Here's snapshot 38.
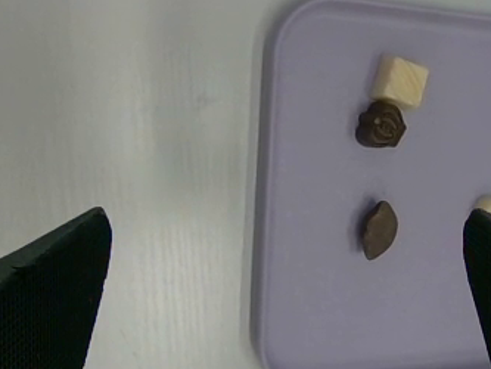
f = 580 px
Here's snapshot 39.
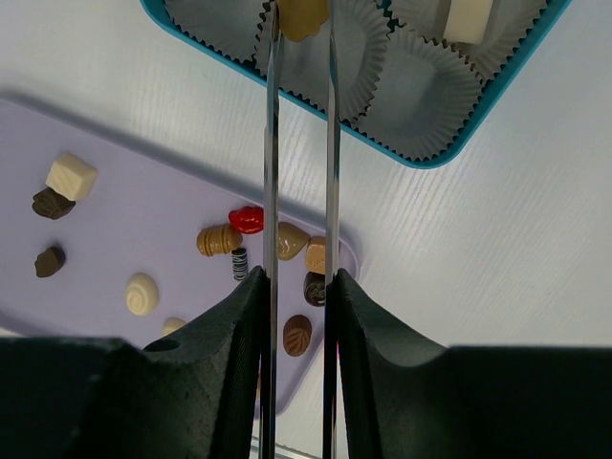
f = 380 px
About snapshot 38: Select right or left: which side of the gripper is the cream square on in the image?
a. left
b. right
b.

